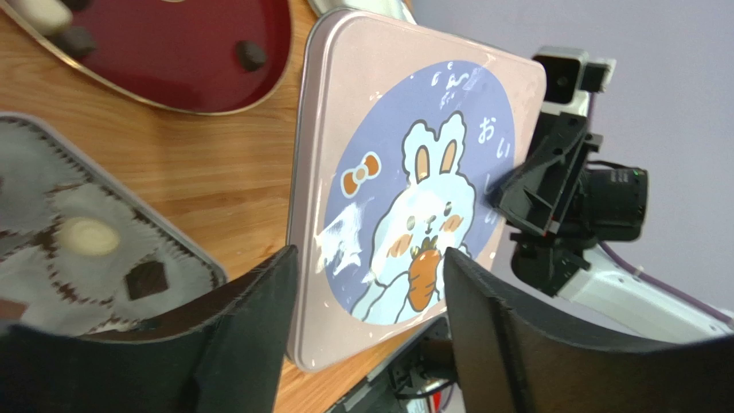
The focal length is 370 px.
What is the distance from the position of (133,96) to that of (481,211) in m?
0.28

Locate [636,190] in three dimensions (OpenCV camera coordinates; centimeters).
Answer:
(24.1, -1.8, 33.5)

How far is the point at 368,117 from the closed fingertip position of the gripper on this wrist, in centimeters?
6.0

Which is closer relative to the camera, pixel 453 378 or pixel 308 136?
pixel 308 136

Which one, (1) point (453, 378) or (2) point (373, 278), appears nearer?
(2) point (373, 278)

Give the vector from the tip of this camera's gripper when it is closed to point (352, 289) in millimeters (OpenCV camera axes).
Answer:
(-9, 22, 42)

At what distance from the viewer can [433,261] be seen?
23.7 cm

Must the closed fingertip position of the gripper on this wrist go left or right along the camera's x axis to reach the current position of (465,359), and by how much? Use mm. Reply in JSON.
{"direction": "right", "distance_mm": 29}

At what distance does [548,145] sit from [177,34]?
34.9 cm

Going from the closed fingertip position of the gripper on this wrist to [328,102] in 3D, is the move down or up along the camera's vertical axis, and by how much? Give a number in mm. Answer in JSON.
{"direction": "up", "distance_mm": 61}

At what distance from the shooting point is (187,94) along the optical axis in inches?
13.79

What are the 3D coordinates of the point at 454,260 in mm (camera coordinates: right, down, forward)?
(28, 17, 128)

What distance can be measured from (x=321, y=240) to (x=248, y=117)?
11.54 inches

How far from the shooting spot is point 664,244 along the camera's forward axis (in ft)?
2.23

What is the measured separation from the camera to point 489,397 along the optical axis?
9.0 centimetres

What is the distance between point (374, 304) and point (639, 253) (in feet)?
2.32

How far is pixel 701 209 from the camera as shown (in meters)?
0.64

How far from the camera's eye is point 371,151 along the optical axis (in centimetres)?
16.9

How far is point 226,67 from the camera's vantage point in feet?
1.28

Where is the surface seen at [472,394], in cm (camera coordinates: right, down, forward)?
(2.8, 5.2, 10.5)

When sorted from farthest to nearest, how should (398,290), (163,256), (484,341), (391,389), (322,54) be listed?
1. (391,389)
2. (163,256)
3. (398,290)
4. (322,54)
5. (484,341)

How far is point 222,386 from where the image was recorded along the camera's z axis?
0.246ft

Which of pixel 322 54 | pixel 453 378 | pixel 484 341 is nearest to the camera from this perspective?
pixel 484 341

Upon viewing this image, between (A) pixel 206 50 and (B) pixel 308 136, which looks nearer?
(B) pixel 308 136

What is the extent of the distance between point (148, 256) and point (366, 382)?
34.2cm

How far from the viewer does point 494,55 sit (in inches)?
8.19

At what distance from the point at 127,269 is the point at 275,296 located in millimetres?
213
